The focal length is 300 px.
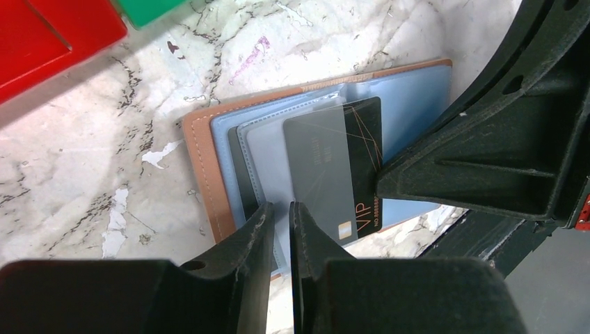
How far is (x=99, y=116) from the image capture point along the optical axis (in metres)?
0.12

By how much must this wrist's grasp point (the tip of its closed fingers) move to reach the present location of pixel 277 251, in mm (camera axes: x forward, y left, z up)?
(12, 4, -24)

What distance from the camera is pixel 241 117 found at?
5.25 inches

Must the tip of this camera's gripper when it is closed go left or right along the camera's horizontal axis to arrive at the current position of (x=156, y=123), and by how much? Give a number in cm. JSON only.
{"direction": "left", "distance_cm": 5.2}

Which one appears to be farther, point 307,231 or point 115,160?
point 115,160

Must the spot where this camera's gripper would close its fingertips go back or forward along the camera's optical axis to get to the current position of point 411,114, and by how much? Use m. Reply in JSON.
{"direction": "forward", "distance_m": 0.026}

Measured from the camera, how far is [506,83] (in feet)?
0.42

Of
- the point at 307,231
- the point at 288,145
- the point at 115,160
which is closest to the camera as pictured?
the point at 307,231

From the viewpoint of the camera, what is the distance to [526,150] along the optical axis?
0.14m

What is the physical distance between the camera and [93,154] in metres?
0.12

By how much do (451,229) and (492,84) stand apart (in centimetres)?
14.8

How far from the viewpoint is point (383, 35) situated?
164mm

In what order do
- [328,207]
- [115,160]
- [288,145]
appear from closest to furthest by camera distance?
[115,160]
[288,145]
[328,207]

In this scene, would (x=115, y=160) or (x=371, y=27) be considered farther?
(x=371, y=27)

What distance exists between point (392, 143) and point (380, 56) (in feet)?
0.16

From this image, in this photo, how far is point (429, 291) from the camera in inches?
1.25

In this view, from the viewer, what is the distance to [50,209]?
0.383 feet

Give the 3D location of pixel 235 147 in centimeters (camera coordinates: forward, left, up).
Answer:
(13.5, 2.8, 1.0)

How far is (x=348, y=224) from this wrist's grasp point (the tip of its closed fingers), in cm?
4.8

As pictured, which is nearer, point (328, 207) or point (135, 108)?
point (135, 108)

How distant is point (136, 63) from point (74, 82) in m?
0.02

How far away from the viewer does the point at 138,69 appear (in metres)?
0.12

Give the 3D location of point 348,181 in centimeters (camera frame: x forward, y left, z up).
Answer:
(16.7, -2.8, -0.6)

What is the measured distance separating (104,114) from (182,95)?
0.03 m

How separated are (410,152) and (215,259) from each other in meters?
0.12

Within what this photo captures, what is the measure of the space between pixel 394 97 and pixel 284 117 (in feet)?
0.22

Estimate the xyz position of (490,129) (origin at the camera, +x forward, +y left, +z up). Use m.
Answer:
(0.139, -0.089, 0.019)
